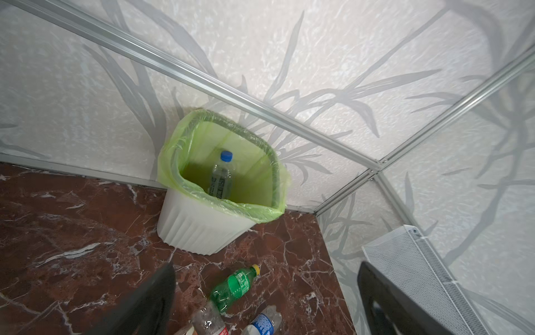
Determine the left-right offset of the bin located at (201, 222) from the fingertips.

left 13.7 cm

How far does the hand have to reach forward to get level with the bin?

25.4 cm

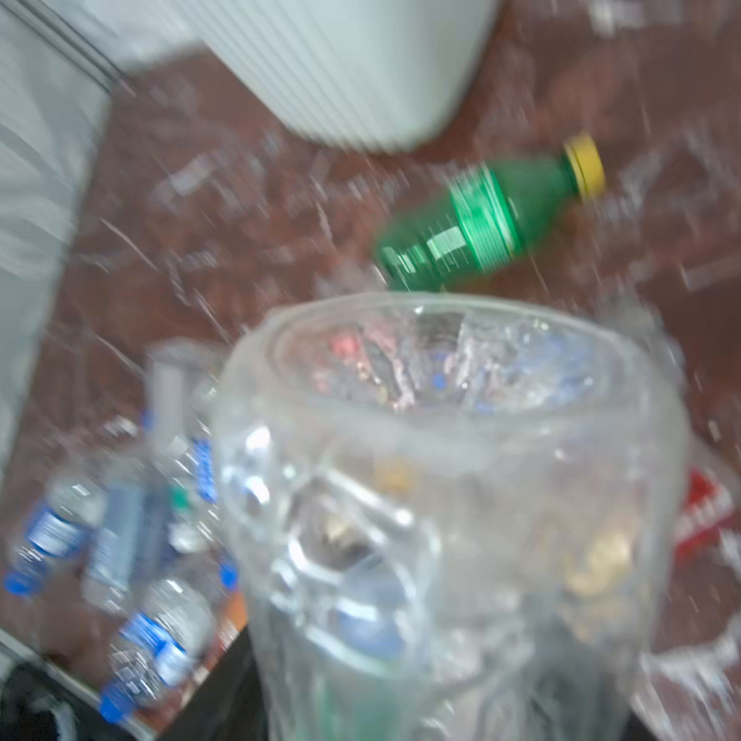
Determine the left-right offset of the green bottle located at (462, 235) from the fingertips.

right 4.4 cm

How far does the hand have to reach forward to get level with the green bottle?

22.3 cm

